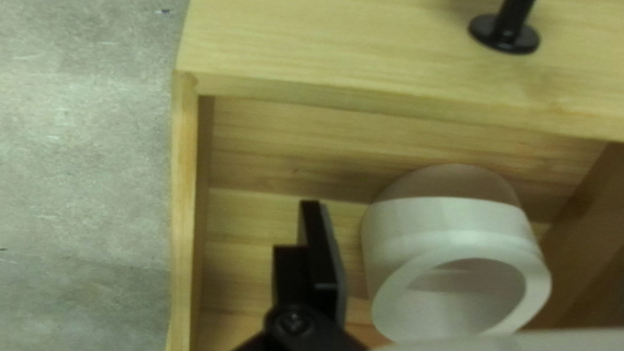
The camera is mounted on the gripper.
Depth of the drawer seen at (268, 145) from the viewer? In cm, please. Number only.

21.0

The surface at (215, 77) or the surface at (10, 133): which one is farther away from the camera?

surface at (10, 133)

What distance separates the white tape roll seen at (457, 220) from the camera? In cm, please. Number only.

19.9

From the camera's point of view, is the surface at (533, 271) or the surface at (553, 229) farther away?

surface at (553, 229)

